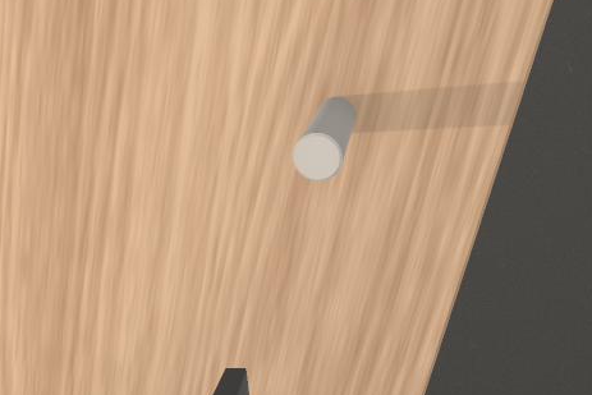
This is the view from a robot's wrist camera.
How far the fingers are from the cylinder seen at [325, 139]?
10.9 cm
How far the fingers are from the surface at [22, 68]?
27.0 cm
